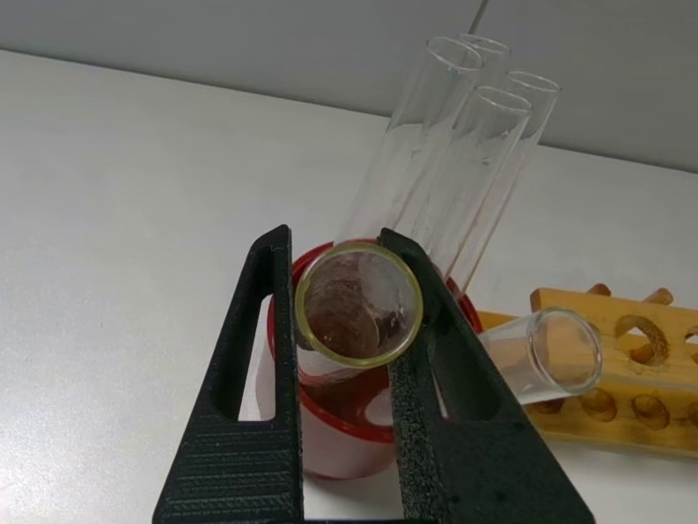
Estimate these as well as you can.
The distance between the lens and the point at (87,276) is 29.1 cm.
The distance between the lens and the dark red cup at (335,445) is 20.0 cm.
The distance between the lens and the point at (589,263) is 37.5 cm.
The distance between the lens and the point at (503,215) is 37.9 cm.
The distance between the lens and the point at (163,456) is 25.3 cm.
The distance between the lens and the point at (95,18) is 34.8 cm.
